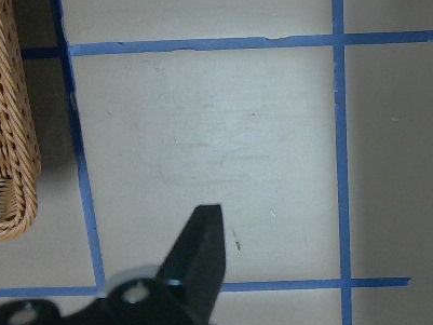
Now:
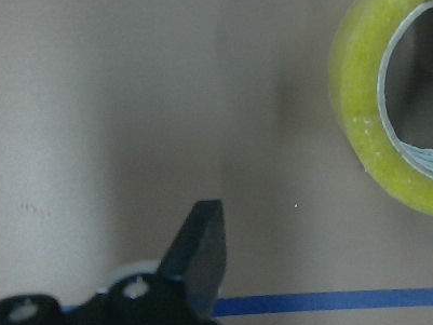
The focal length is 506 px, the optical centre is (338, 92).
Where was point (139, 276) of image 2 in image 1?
on the gripper
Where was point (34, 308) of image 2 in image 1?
on the gripper
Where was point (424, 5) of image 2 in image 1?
out of view
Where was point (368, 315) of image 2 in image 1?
out of view
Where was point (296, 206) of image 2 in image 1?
out of view
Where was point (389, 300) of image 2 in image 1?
out of view
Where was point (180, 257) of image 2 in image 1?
on the gripper
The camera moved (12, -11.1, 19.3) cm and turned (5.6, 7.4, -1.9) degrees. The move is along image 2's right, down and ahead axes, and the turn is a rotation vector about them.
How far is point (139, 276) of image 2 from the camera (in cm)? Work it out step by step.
Match in image 1: it moves with the camera, so can't triangulate
Depth ≈ 10.5 cm
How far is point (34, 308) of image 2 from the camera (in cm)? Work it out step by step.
Match in image 1: it moves with the camera, so can't triangulate
Depth ≈ 9.4 cm
